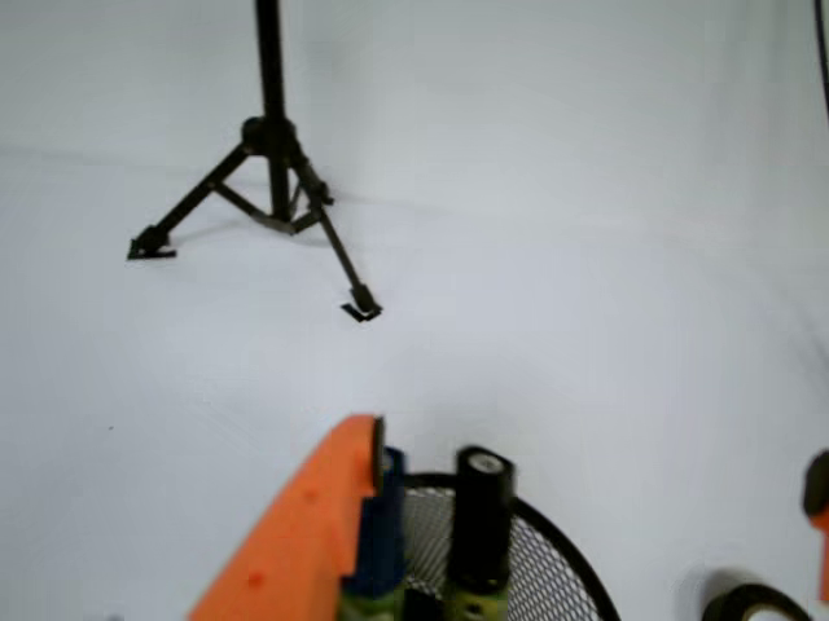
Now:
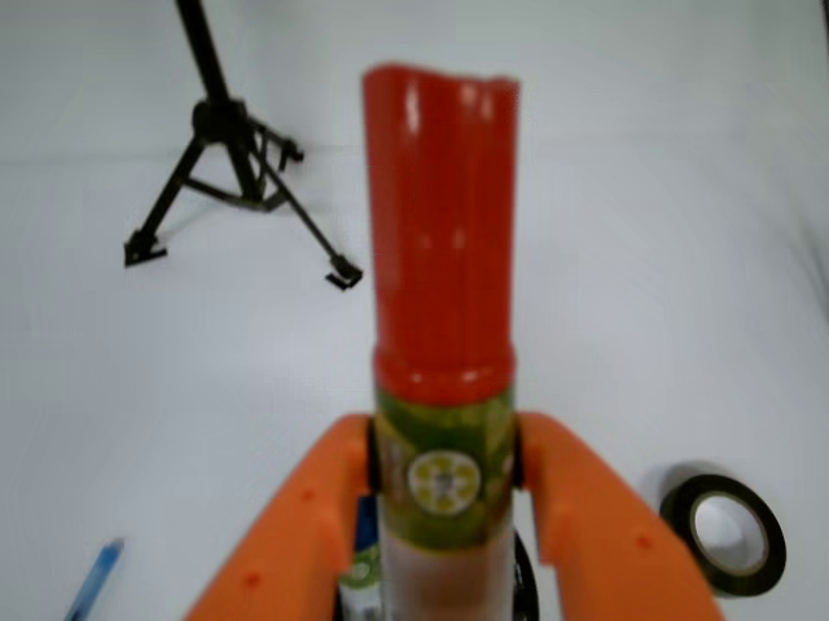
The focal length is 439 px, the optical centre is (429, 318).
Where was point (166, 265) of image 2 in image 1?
[173, 267]
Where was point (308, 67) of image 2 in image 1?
[362, 116]
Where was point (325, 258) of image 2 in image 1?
[346, 286]
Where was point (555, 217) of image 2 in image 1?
[578, 294]
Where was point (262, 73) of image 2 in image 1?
[317, 112]
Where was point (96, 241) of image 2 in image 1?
[103, 230]
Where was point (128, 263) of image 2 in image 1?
[132, 257]
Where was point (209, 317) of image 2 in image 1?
[207, 325]
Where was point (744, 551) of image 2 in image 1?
out of view
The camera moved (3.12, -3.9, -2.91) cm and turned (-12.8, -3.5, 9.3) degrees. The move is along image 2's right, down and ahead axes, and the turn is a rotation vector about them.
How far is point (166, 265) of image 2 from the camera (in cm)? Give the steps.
Match in image 1: (173, 267)
Lens distortion: small
Corrected for the turn = (173, 267) rotated by (12.8, 3.5, -9.3) degrees = (185, 209)
Parallax in y = 209 - 265 = -56 px
Pixels from centre = 209 - 318 = -109 px
Depth = (focal length · move down - pixels from centre · move ahead) / parallax = (439 · (-3.9) - (-109) · (-2.91)) / (-56) = (-1712.1 - 317.19) / (-56) = -2029.29 / (-56) = 36.2 cm
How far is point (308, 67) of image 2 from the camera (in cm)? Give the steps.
Match in image 1: (362, 116)
Lens distortion: small
Corrected for the turn = (362, 116) rotated by (12.8, 3.5, -9.3) degrees = (337, -1)
Parallax in y = -1 - 67 = -68 px
Pixels from centre = -1 - 318 = -319 px
Depth = (focal length · move down - pixels from centre · move ahead) / parallax = (439 · (-3.9) - (-319) · (-2.91)) / (-68) = (-1712.1 - 928.29) / (-68) = -2640.39 / (-68) = 38.8 cm
